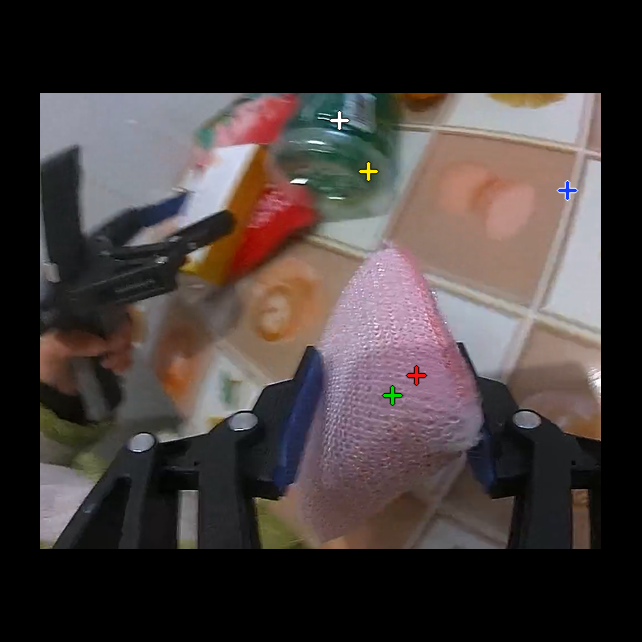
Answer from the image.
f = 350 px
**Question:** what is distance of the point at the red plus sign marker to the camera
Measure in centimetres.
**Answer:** 9

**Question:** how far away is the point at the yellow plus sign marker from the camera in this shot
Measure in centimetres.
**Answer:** 17

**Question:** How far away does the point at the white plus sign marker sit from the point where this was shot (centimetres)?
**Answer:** 15

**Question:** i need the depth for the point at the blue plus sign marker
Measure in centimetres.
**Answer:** 13

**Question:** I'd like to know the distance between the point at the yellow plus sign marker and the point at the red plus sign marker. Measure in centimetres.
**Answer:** 12

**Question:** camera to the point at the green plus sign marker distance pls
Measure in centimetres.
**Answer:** 9

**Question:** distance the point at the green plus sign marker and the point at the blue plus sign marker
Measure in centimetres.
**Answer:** 14

